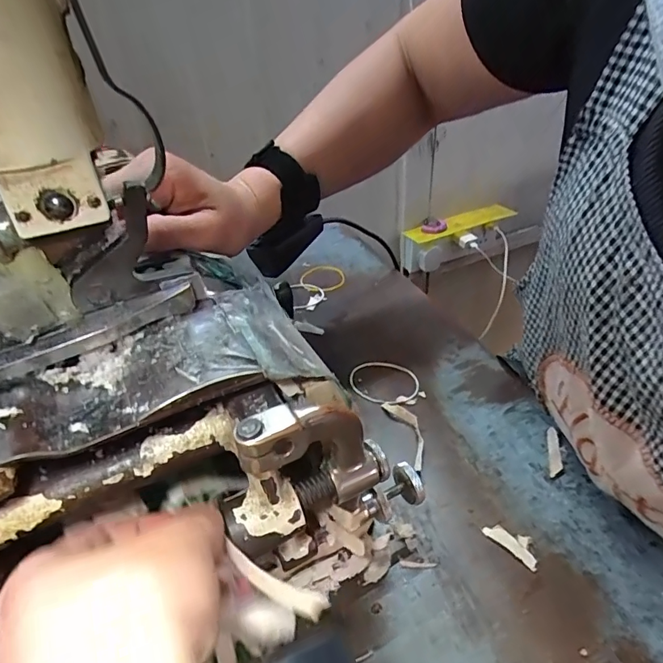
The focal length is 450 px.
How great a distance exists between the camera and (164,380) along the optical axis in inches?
7.14

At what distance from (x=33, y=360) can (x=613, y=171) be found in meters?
0.262

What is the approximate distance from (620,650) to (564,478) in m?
0.099

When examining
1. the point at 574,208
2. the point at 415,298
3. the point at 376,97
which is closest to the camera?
the point at 574,208

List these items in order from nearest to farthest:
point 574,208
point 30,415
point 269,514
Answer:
point 30,415, point 269,514, point 574,208

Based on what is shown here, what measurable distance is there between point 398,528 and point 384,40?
36.3 cm

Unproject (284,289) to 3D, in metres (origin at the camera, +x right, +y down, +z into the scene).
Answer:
(-0.043, -0.038, 0.412)

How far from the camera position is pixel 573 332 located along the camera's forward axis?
235 millimetres

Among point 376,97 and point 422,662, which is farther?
point 376,97

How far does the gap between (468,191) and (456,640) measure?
0.922 metres

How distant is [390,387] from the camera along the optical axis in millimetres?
375

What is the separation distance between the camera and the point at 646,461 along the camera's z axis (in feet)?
0.662

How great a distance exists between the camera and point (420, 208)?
97.8 centimetres

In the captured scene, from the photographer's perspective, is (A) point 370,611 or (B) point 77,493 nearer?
(B) point 77,493

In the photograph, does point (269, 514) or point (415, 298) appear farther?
point (415, 298)

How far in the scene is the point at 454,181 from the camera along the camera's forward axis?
0.952m

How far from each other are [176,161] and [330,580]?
0.259 meters

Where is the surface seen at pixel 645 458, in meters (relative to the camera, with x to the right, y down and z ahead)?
(0.140, 0.057, 0.202)

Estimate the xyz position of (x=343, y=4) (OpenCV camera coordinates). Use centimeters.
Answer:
(2.1, -60.2, 83.8)

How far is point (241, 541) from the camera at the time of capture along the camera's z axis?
0.195 meters

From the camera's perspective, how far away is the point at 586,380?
0.226 metres

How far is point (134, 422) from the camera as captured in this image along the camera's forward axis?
0.170 m

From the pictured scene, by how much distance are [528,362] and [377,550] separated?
0.529 ft
